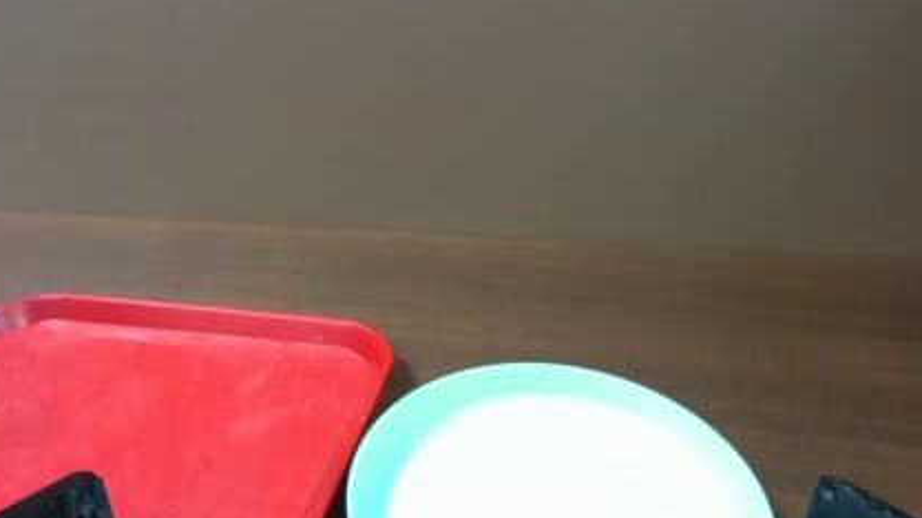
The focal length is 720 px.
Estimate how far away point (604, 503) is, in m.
0.334
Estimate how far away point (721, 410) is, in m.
0.408
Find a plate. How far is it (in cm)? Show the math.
Location: (560, 516)
Edge pixels: (348, 504), (768, 504)
Size in pixels = 768 − 348 = 420 px
Real size ≈ 18.2 cm
Distance = focal length × real size / size in pixels = 720 × 18.2 / 420 = 31.2 cm
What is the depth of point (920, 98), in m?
0.538
